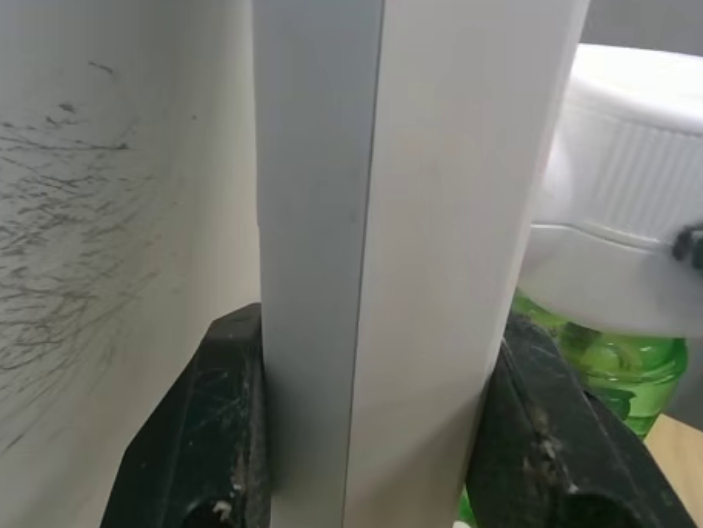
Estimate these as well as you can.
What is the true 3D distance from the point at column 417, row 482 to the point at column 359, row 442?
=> 0.4 inches
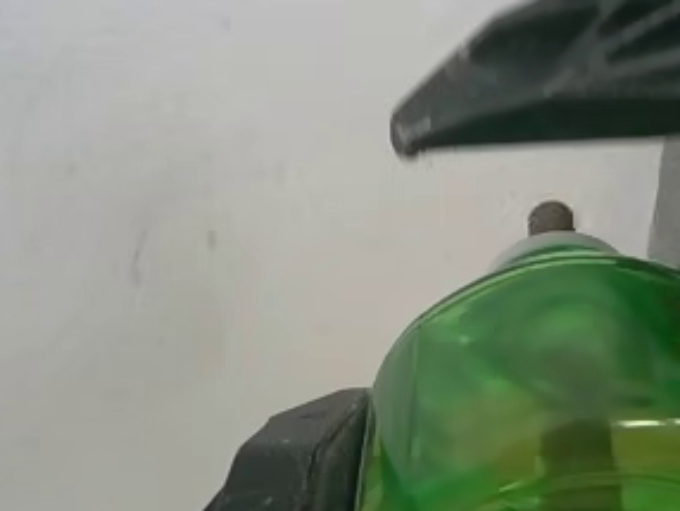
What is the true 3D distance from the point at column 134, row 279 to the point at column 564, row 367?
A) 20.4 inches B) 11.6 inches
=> B
